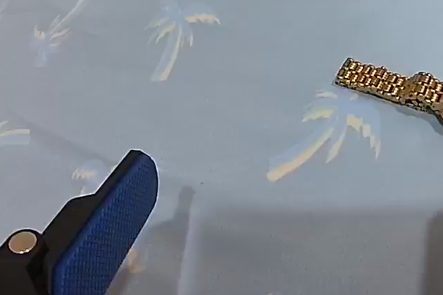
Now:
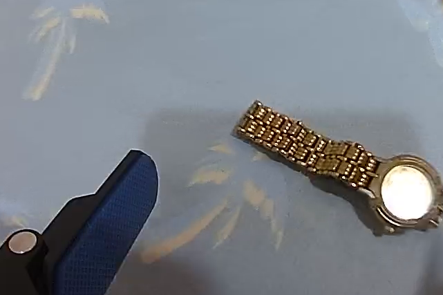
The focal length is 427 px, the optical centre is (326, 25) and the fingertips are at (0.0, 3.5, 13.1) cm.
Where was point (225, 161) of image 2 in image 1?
[330, 102]
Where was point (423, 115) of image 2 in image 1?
out of view
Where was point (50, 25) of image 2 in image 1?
[168, 30]
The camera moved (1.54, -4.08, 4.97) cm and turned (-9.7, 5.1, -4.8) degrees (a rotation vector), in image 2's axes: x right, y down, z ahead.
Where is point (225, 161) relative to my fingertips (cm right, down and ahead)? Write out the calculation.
In image 1: (330, 102)
Lens distortion: significant, but it mostly cancels in the depth
With the camera's turn undone = (330, 102) rotated by (9.7, -5.1, 4.8) degrees = (289, 28)
Shift in y = 28 - 161 = -133 px
Pixels from centre = 28 - 25 = 3 px
Depth = (focal length * move down - pixels from centre * move ahead) / shift = (427 * (-4.08) - 3 * 4.97) / (-133) = (-1742.16 - 14.91) / (-133) = -1757.07 / (-133) = 13.2 cm
Right of the camera ~ -3.3 cm
Down from the camera ~ 4.5 cm
From the fingertips = (right, down, depth) - fingertips = (-3.3, 4.5, 13.2) - (0.0, 3.5, 13.1) = (-3.3, 1.0, 0.1) cm
Would closing now pinch that exact spot? maybe
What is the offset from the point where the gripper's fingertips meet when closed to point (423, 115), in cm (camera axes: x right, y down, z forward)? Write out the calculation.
In image 1: out of view, so can't triangulate
Depth ~ 13.7 cm
Right of the camera = (x - centre x) * depth / focal length = (423 - 326) * 13.7 / 427 = 3.1 cm
Down from the camera = (y - centre y) * depth / focal length = (115 - 25) * 13.7 / 427 = 2.9 cm
From the fingertips = (right, down, depth) - fingertips = (3.1, 2.9, 13.7) - (0.0, 3.5, 13.1) = (3.1, -0.6, 0.6) cm
Would closing now pinch that exact spot? maybe
